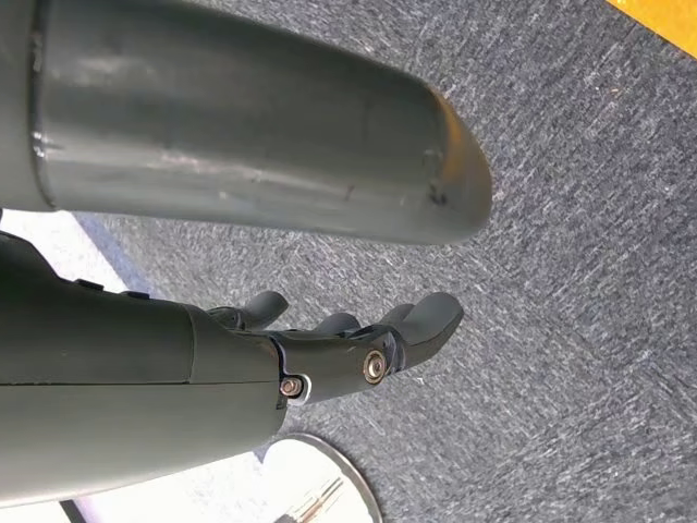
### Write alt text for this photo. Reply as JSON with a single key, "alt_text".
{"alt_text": "Dark robotic hand with jointed fingers above a grey carpeted floor"}

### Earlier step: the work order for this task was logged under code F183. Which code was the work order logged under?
F183

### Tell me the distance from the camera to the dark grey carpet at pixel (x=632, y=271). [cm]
54.2 centimeters

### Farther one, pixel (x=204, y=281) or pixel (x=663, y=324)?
pixel (x=204, y=281)

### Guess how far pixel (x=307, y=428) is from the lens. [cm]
94.5 centimeters

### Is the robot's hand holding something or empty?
The hand looks empty.

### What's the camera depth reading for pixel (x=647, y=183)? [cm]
51.1 centimeters

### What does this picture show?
A dark robot hand, with its thumb close to the camera and its fingers below, is held over a speckled grey carpet with a bit of yellow-orange in the top right corner.

